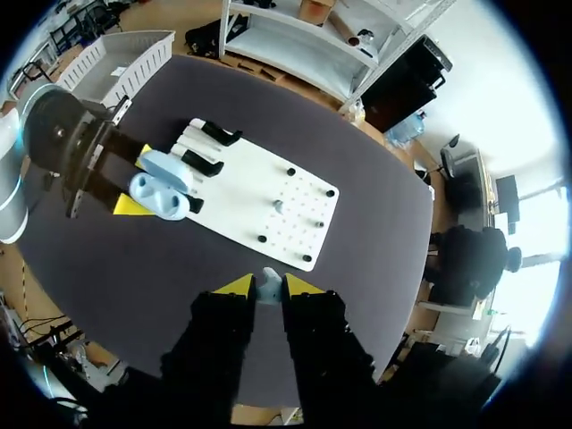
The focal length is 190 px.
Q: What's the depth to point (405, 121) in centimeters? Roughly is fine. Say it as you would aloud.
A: One hundred twenty centimetres
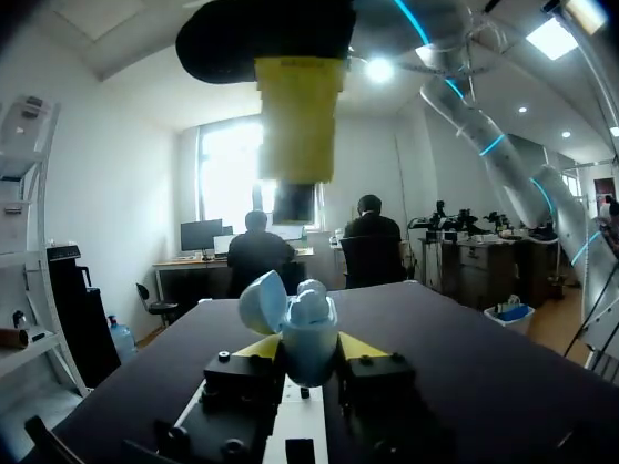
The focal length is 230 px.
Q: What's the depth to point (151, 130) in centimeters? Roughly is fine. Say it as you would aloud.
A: Two hundred five centimetres
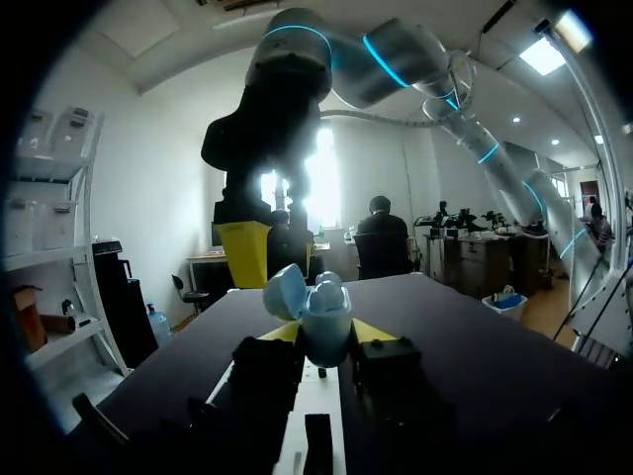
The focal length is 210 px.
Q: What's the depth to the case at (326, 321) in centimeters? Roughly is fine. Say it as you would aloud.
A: Eight centimetres
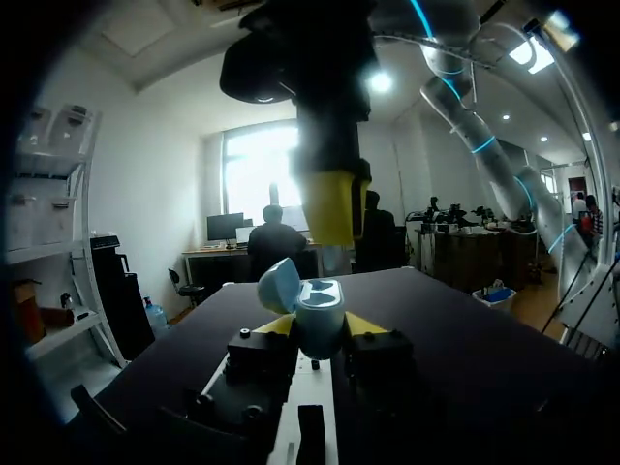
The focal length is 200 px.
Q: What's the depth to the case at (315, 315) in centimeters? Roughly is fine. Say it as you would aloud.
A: Ten centimetres
